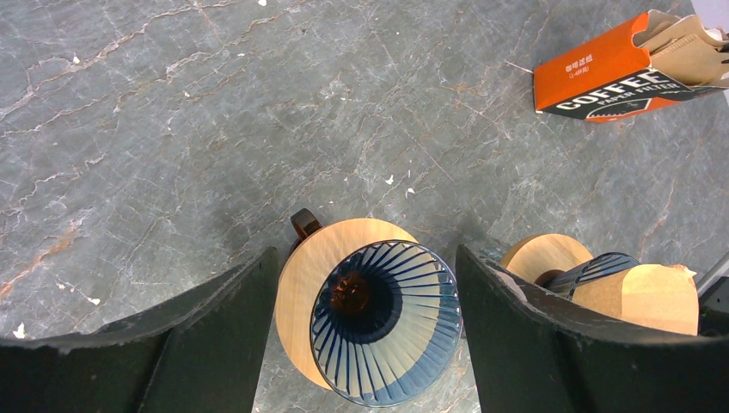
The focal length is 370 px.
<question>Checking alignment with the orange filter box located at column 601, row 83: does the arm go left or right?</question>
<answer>Right</answer>
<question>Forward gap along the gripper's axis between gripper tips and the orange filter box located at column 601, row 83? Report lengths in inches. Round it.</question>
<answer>Approximately 10 inches</answer>
